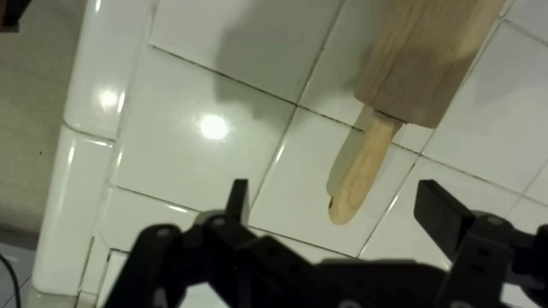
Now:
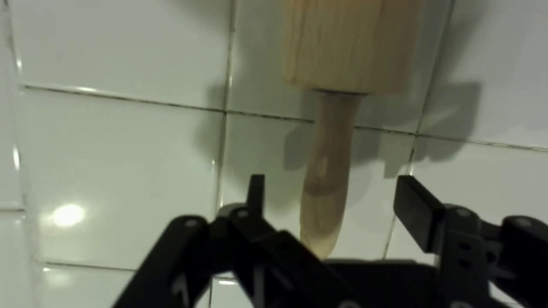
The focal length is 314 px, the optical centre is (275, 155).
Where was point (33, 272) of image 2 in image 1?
[103, 192]
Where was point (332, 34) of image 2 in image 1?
[408, 83]
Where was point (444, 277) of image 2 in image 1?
on the gripper
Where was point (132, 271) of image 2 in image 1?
[184, 207]
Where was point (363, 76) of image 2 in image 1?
[418, 114]
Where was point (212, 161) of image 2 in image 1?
[275, 139]
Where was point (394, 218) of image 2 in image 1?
[389, 209]
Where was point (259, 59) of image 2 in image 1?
[333, 74]
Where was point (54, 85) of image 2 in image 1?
[175, 51]
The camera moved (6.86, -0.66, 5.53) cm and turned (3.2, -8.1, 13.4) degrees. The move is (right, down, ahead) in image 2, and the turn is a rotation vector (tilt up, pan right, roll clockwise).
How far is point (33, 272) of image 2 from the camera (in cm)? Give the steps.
Match in image 1: (103, 192)
Lens distortion: small
Without the rotation = (103, 192) rotated by (-3.2, 8.1, -13.4) degrees = (169, 239)
Shift in x = 169 - 33 = 136 px
Pixels from centre = 169 - 275 = -106 px
Depth = (focal length · move right - pixels from centre · move ahead) / shift = (314 · 6.86 - (-106) · 5.53) / 136 = (2154.04 - (-586.18)) / 136 = 2740.22 / 136 = 20.1 cm
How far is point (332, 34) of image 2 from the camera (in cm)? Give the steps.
Match in image 1: (408, 83)
Lens distortion: small
Without the rotation = (408, 83) rotated by (-3.2, 8.1, -13.4) degrees = (441, 61)
Shift in x = 441 - 332 = 109 px
Pixels from centre = 441 - 275 = 166 px
Depth = (focal length · move right - pixels from centre · move ahead) / shift = (314 · 6.86 - 166 · 5.53) / 109 = (2154.04 - 917.98) / 109 = 1236.06 / 109 = 11.3 cm
